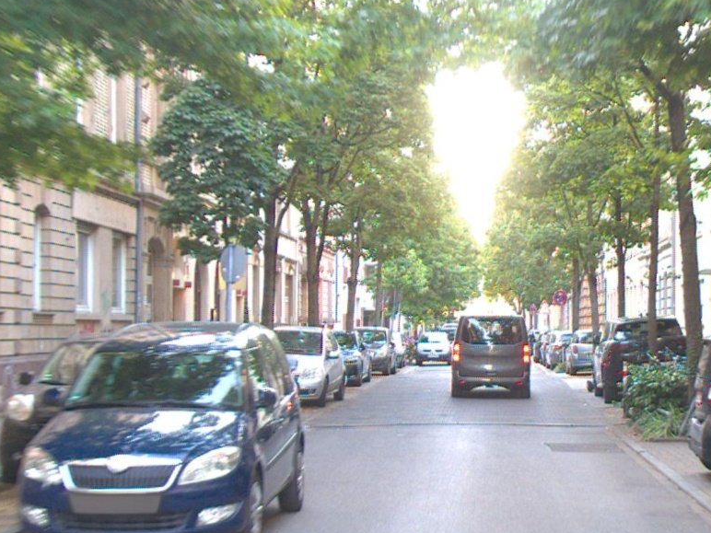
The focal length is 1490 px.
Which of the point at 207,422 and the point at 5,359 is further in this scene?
the point at 5,359

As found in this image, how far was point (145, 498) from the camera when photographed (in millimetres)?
10029

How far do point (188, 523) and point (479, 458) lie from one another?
8.77 m

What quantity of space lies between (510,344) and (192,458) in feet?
78.9

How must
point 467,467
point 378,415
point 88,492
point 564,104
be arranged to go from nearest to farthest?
point 88,492
point 467,467
point 378,415
point 564,104

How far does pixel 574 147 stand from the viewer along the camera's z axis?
37.8m

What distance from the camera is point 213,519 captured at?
10.2 m

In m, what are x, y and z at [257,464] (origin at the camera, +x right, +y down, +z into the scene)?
(-0.69, 1.33, 10.62)

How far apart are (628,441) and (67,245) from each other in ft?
40.5

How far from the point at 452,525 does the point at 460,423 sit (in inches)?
544

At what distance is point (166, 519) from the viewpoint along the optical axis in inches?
402

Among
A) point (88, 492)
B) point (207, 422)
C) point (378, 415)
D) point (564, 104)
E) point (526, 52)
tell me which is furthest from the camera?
point (564, 104)

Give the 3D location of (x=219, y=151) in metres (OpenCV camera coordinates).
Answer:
(-2.13, -1.73, 24.15)

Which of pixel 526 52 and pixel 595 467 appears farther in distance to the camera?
pixel 595 467

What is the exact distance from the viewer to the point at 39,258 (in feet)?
93.0

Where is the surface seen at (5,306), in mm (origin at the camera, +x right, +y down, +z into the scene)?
(-5678, 638, 25153)

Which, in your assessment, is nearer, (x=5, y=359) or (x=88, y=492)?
(x=88, y=492)

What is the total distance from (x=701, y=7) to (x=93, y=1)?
4.58m

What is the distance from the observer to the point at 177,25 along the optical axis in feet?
36.9

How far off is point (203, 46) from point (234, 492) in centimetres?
333

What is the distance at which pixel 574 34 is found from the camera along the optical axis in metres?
12.8

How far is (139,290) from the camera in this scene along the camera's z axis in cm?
3481

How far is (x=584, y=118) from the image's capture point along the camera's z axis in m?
37.7
